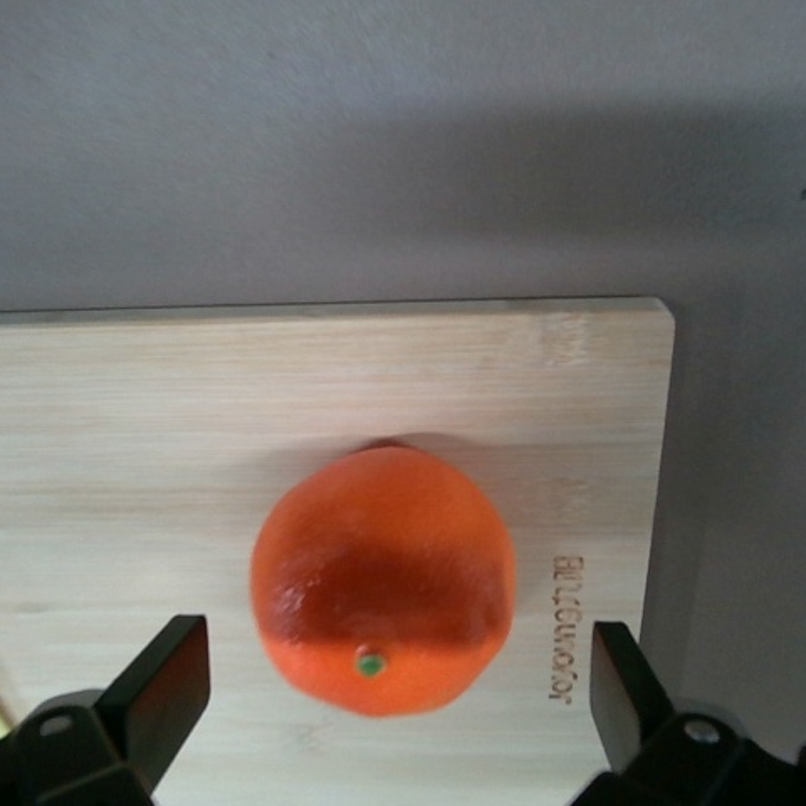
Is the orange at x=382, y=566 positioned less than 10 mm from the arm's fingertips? No
